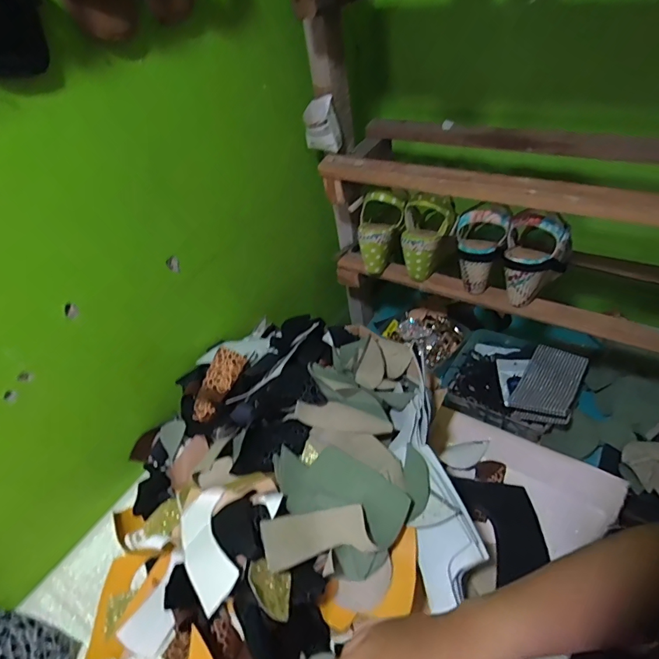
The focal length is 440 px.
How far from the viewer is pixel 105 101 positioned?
19.96 inches

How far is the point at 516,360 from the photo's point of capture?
0.829 metres

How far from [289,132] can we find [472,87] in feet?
1.285

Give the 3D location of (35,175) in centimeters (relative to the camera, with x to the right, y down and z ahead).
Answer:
(-31.3, -16.4, 46.7)

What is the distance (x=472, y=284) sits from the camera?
0.718m

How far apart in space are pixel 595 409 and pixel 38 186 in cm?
94.1

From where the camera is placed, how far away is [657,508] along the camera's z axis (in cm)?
67.4

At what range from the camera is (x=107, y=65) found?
487mm

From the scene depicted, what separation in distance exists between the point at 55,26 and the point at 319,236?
1.939ft

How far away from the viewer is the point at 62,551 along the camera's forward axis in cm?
64.6

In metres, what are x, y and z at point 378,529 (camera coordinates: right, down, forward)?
(0.052, 0.211, 0.464)

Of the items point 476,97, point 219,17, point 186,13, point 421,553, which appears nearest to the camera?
point 421,553

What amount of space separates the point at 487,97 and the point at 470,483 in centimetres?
74.7

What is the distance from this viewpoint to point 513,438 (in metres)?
0.643

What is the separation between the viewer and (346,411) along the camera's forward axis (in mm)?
561

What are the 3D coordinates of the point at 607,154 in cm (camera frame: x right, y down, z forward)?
(40.9, -25.8, 64.5)

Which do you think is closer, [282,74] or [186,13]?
[186,13]

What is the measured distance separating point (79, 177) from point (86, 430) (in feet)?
1.117

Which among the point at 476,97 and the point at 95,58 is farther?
the point at 476,97

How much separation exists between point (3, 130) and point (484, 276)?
63.3 cm

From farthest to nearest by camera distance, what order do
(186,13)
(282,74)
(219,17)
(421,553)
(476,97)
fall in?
(476,97) > (282,74) > (219,17) > (186,13) > (421,553)

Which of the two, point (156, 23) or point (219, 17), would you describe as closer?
point (156, 23)

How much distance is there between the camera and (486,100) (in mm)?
898
